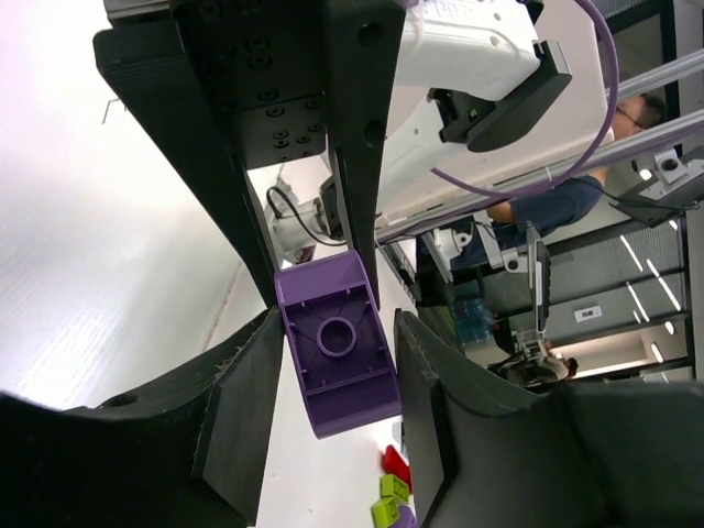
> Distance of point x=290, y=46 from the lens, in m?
0.133
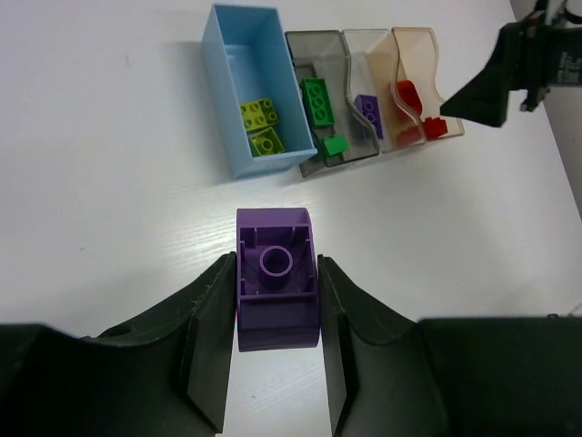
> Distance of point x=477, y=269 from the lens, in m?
0.556
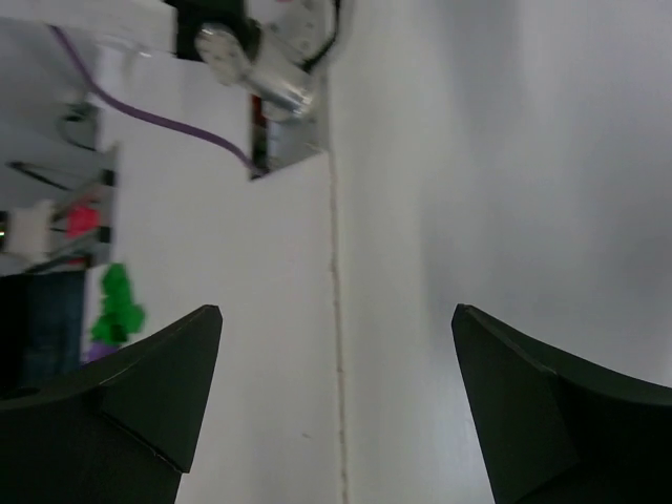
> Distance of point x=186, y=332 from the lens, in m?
0.119
